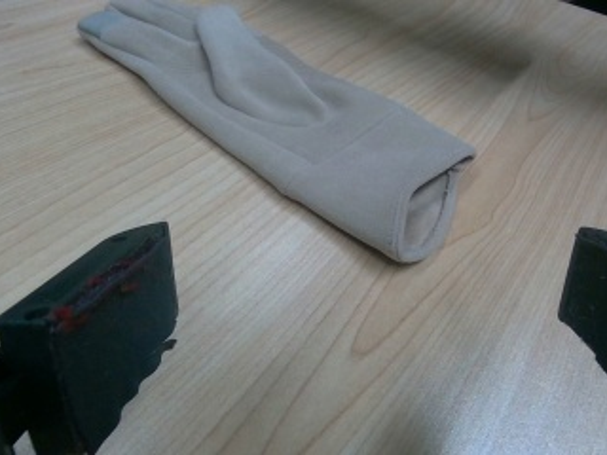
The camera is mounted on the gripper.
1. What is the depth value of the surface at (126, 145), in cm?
19.4 cm
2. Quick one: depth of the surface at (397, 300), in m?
0.147 m
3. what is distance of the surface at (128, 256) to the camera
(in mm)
74 mm
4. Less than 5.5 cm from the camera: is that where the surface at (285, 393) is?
no
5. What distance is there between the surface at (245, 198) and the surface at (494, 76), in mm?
198 mm
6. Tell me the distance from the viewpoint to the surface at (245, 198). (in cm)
17.6 cm
